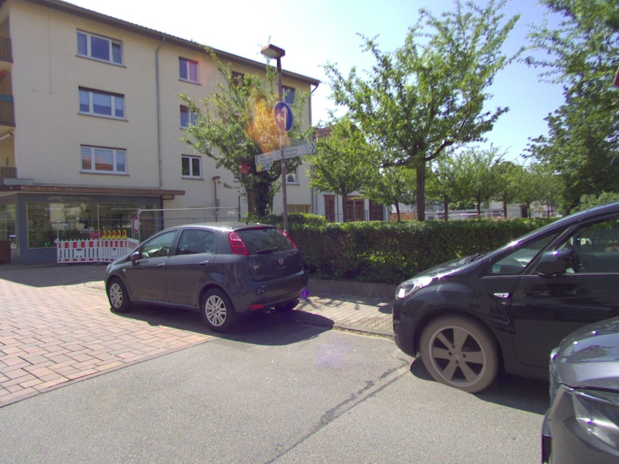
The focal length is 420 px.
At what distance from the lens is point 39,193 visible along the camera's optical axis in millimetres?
18280

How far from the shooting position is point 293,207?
3113cm

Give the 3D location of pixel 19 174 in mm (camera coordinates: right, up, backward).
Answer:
(-13158, 2529, -17873)

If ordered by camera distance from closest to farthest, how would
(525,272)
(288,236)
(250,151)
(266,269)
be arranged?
(525,272) → (266,269) → (288,236) → (250,151)

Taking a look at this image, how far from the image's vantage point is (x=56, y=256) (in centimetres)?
1705

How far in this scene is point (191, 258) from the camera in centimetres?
583

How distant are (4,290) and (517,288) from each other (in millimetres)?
11279

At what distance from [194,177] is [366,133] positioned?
18356 mm

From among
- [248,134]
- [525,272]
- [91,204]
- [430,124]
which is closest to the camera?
[525,272]

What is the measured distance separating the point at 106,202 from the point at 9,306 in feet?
45.6

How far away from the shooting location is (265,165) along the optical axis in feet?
29.3

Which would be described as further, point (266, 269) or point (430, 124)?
point (430, 124)

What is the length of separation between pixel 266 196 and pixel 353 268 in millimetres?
3739

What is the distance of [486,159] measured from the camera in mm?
25598

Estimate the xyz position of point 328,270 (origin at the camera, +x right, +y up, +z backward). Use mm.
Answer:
(376, -748, -8538)

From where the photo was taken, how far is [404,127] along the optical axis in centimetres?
755

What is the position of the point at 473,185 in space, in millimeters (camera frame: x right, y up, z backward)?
(8350, 2319, -22455)

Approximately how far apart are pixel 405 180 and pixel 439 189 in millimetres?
2476

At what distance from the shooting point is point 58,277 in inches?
501

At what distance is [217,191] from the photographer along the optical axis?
1016 inches

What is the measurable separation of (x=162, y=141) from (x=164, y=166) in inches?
54.3

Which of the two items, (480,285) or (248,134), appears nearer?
(480,285)

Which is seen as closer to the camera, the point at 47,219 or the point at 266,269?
the point at 266,269
